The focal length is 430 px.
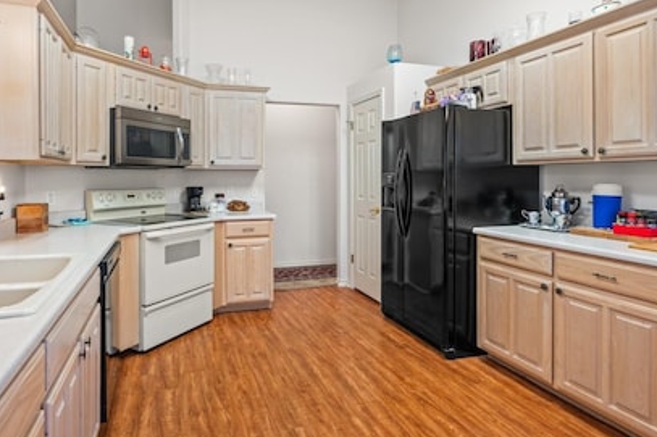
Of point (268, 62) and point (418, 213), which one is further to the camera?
point (268, 62)

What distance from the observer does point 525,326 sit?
2845mm

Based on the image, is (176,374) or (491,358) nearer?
(176,374)

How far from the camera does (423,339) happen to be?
11.6ft

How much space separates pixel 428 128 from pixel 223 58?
2.30 meters

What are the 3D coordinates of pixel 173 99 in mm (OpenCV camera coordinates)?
(-1401, -1077, 3666)

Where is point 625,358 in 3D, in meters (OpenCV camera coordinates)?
(1.38, 0.64, 2.31)

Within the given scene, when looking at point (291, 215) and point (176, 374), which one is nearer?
point (176, 374)

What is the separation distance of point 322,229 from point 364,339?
8.41 feet

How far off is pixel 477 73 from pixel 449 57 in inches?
38.0

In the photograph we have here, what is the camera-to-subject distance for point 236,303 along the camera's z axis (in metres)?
3.99

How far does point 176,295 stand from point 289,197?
2.61 m

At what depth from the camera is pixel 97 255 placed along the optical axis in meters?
1.94

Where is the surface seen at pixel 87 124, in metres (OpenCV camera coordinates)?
(-1.76, -0.68, 2.92)

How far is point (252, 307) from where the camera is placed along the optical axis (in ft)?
13.6

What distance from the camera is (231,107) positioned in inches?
162

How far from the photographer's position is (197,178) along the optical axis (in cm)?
429

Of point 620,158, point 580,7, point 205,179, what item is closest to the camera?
point 620,158

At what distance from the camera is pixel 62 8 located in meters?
4.22

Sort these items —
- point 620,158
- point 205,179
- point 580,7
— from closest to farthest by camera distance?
point 620,158
point 580,7
point 205,179

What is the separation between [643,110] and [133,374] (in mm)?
3346

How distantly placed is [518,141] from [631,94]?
783mm

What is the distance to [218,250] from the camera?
3834mm
